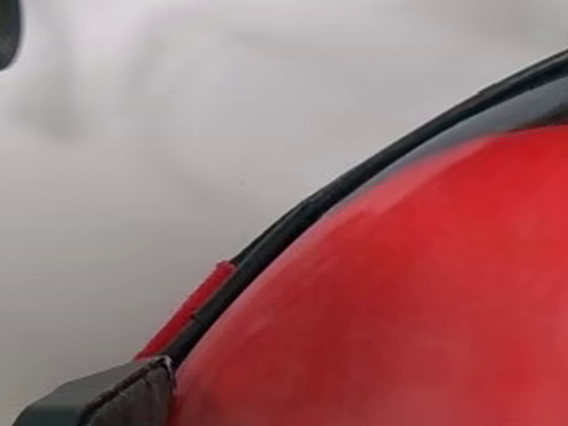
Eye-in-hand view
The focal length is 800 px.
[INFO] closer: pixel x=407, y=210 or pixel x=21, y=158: pixel x=407, y=210
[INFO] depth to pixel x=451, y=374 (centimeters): 10.2
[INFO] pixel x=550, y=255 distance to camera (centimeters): 11.2
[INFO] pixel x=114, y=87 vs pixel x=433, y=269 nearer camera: pixel x=433, y=269
